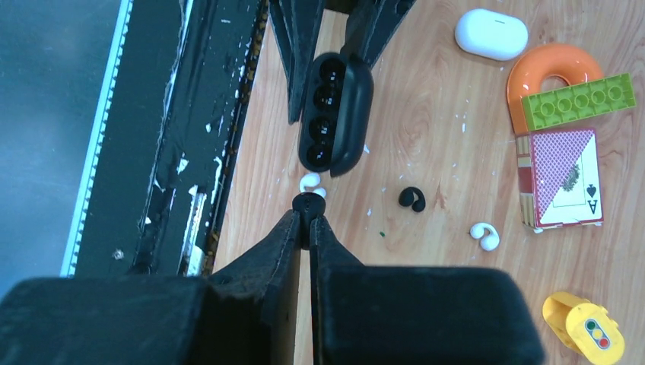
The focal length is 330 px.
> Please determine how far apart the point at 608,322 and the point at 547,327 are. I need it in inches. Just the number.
2
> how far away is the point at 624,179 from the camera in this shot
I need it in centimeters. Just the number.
32
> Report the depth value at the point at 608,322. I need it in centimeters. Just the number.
29
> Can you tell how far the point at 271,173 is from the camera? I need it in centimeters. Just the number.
32
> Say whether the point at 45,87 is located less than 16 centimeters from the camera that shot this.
nope
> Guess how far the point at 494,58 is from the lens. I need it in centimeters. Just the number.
31
